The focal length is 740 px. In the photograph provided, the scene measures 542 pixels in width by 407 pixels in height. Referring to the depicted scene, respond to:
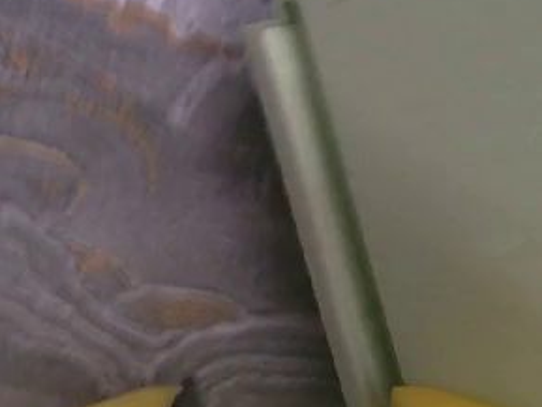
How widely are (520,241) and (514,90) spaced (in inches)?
0.65

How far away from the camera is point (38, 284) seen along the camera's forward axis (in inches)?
3.51

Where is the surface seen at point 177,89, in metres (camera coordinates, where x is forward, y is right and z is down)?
(0.098, -0.013, -0.015)

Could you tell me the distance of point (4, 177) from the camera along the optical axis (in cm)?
8.7

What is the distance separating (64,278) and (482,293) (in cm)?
5.0

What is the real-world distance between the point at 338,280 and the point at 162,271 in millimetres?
23

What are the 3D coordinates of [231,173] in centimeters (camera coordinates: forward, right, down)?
(10.2, -0.5, -0.4)

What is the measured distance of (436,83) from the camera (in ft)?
0.266

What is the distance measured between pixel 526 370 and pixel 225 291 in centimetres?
4.0

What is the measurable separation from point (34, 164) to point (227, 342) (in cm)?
3.5

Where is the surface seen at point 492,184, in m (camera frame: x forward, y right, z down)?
(0.081, 0.024, -0.002)

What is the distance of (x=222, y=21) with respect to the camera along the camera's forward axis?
0.101m

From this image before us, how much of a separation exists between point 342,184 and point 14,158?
40mm

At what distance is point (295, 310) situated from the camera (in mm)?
107

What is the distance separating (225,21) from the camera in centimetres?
10.2

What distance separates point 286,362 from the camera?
4.16 inches

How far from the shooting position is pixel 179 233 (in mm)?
98

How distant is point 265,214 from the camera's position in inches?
4.11
